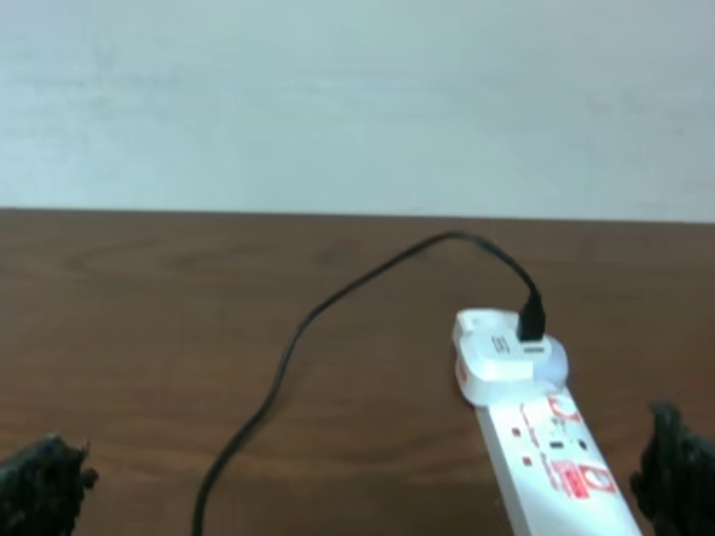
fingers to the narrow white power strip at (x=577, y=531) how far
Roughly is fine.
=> 260 millimeters
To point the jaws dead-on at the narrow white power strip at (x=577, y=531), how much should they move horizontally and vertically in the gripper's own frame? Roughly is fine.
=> right by 123 millimeters and down by 176 millimeters
